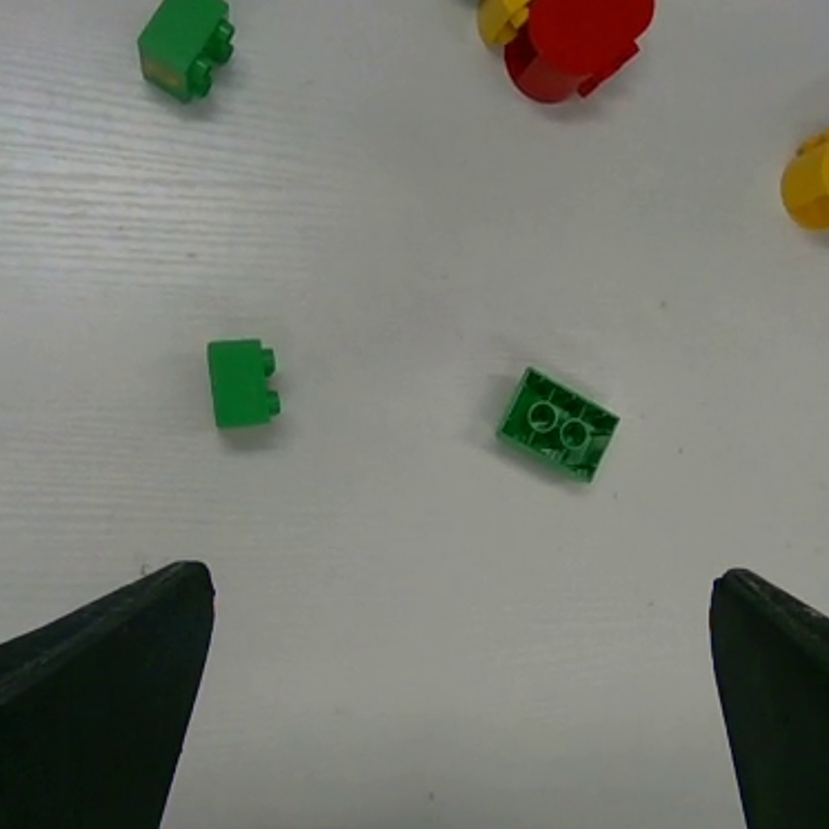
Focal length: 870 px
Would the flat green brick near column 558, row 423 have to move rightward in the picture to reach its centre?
no
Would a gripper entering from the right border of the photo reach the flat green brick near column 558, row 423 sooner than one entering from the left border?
yes
